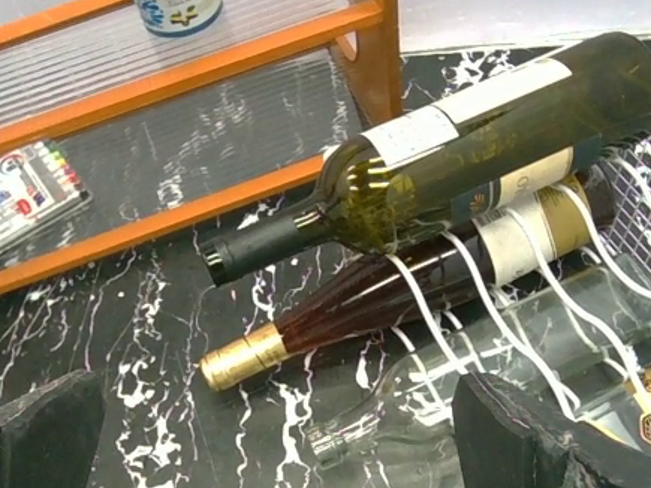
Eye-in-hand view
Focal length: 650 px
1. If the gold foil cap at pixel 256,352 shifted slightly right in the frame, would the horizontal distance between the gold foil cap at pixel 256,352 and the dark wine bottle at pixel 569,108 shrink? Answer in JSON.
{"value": "yes"}
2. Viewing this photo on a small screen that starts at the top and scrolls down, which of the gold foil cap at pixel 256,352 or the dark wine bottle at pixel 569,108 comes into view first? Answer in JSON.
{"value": "the dark wine bottle"}
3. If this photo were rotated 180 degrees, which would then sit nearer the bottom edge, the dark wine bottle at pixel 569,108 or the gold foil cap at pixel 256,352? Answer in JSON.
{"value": "the dark wine bottle"}
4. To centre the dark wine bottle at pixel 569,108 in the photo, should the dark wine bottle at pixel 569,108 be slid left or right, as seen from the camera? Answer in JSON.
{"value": "left"}
